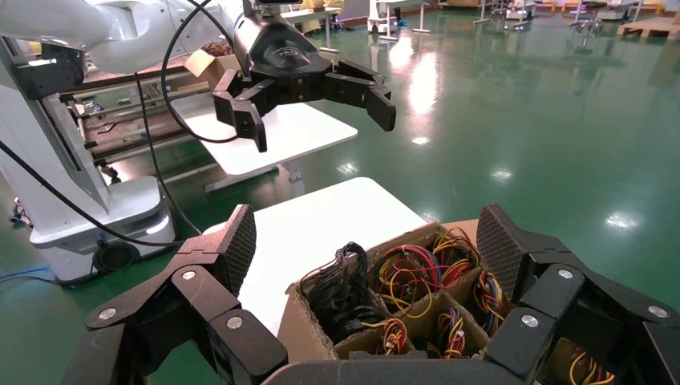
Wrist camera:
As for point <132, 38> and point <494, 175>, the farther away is point <494, 175>.
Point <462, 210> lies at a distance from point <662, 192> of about 1.18m.
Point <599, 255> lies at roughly 1.63m from the camera.
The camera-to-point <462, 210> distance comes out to 1.99m.
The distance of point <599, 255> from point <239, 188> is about 2.01m.
